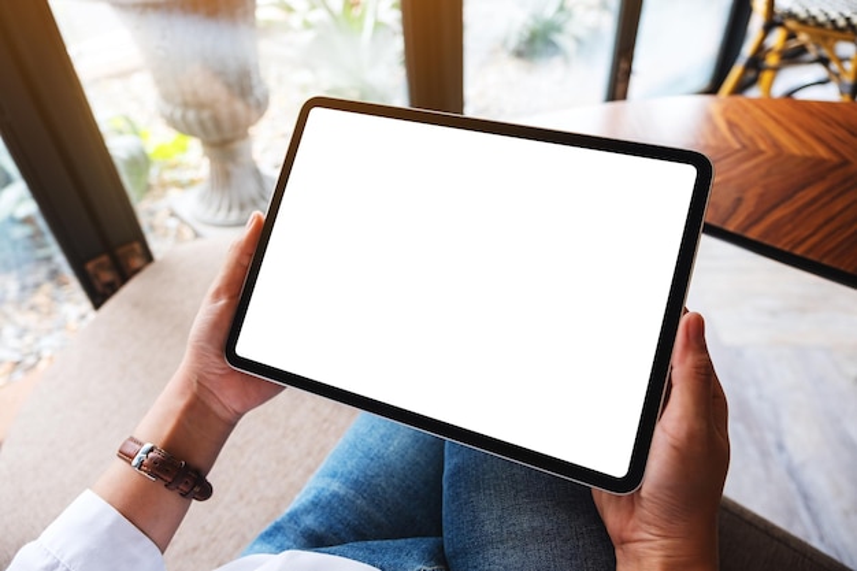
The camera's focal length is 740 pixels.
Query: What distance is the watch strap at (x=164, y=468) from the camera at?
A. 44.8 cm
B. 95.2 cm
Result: A
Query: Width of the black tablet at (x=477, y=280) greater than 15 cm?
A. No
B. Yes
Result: B
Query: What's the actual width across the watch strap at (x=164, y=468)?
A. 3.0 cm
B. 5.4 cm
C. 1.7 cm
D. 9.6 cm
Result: C
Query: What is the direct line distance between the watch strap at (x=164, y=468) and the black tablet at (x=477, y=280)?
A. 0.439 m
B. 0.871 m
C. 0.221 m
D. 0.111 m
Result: C
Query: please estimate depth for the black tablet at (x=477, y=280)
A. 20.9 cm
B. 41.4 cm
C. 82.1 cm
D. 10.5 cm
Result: B
